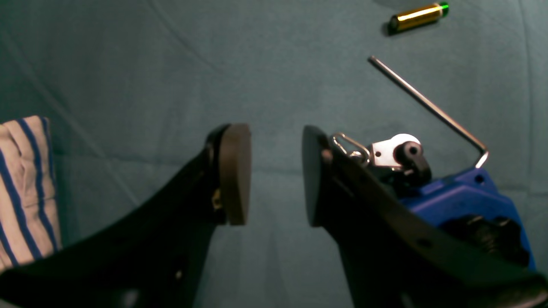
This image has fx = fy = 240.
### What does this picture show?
A black two-jawed gripper is held over a dark grey-green surface with a striped cloth on the left, and a gold and black battery, a bent metal rod and a blue tool-like object on the right.

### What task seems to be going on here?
Possibly reaching to pick something up, though it's unclear which item

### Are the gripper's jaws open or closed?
Open

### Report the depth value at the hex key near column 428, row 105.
0.214 m.

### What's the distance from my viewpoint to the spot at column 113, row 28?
0.210 m.

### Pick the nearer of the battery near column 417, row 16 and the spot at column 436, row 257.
The spot at column 436, row 257.

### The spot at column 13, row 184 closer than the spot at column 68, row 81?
Yes.

